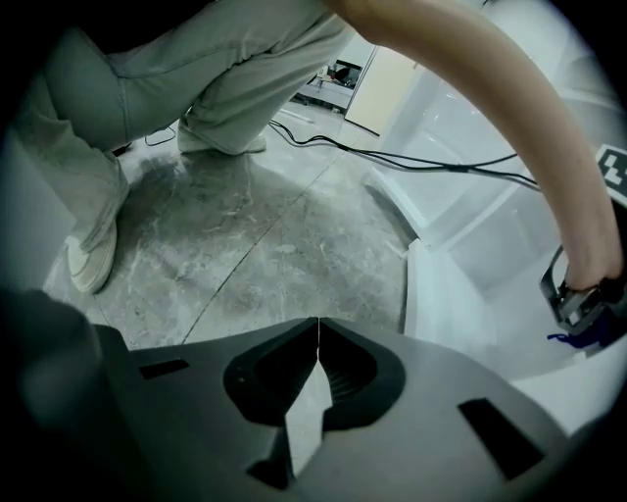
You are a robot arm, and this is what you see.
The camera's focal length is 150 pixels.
What's the distance to the surface at column 407, row 191 from the camera position? A rough figure will do.
Approx. 34 cm
is the surface at column 322, row 284 behind the surface at column 272, row 322 depth-wise
(yes/no)
Yes
What's the camera depth reading for the surface at column 387, row 186? A rough figure will do.
Approx. 36 cm
how far away is the surface at column 248, row 175 from the camera in this shot
A rough figure will do.
Approx. 32 cm
distance from camera to the surface at column 328, row 164? A rough figure will do.
Approx. 47 cm
What depth does the camera see the surface at column 279, row 273 at? A rough figure will do.
Approx. 21 cm
I'd like to know the distance between the surface at column 387, row 186 and the surface at column 322, row 284. A rough figure will do.
Approx. 32 cm
